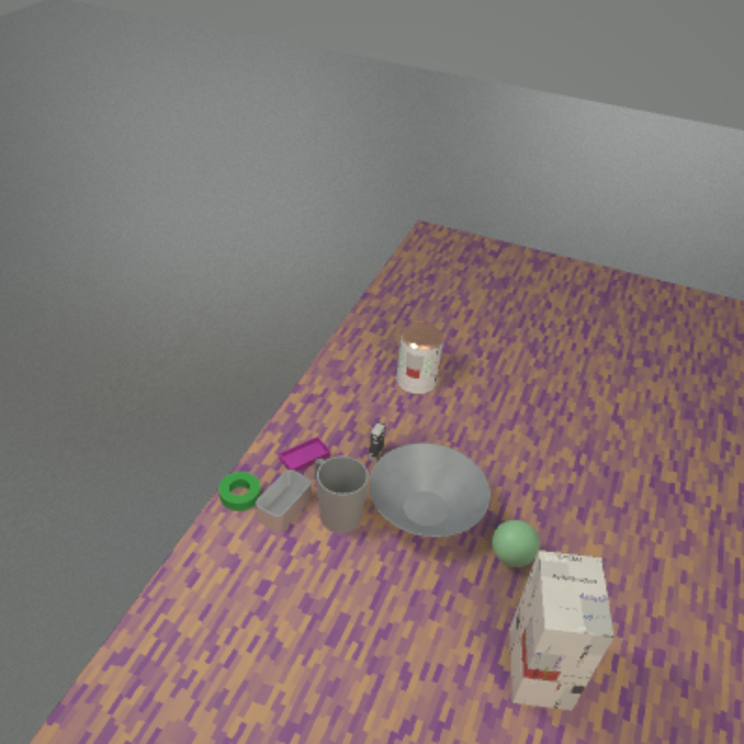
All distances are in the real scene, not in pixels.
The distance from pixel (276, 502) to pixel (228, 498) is 74 millimeters.
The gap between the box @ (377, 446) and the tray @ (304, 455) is 62 millimeters.
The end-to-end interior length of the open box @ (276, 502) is 81 millimeters.
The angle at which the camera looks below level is 41°.
